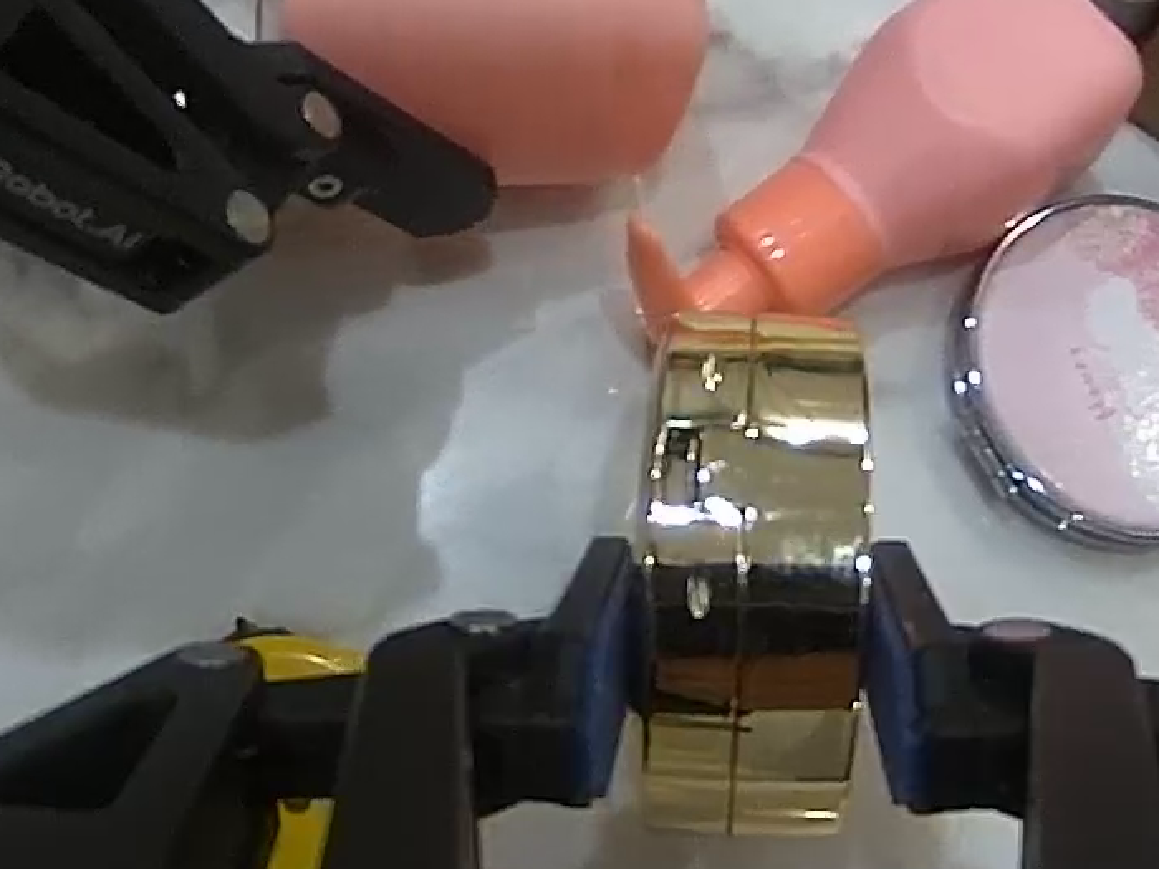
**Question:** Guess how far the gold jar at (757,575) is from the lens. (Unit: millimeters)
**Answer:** 123 mm

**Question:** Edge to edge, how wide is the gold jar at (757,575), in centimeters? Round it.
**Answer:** 2 cm

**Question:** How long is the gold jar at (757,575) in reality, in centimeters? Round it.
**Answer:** 6 cm

